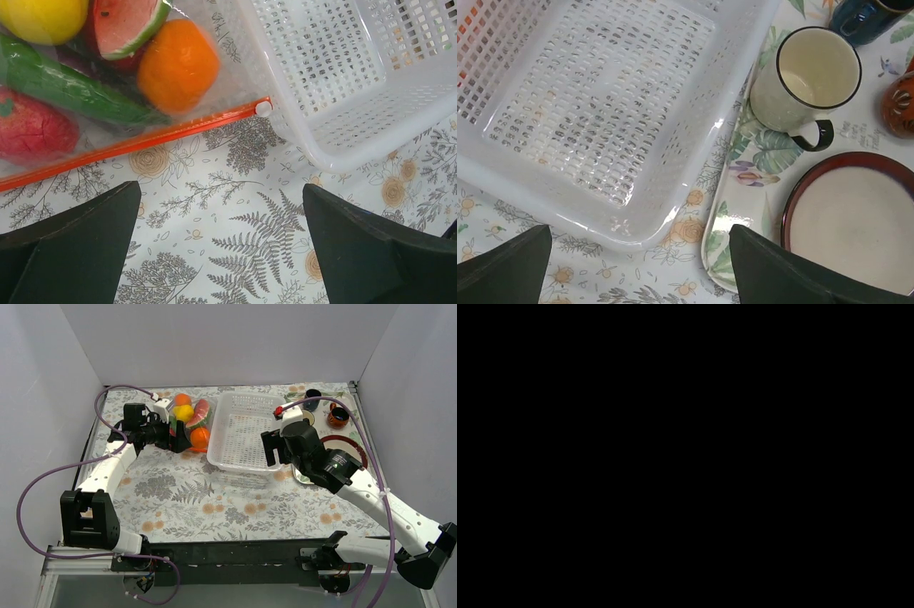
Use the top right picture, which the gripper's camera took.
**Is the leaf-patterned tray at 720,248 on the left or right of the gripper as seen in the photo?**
right

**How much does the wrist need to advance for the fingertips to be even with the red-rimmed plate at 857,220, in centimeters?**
14.7 centimeters

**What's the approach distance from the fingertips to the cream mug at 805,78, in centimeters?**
27.6 centimeters

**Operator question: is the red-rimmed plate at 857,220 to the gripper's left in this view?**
nope

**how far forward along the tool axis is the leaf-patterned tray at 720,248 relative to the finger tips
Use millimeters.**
117 millimeters

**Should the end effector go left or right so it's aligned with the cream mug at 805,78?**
right

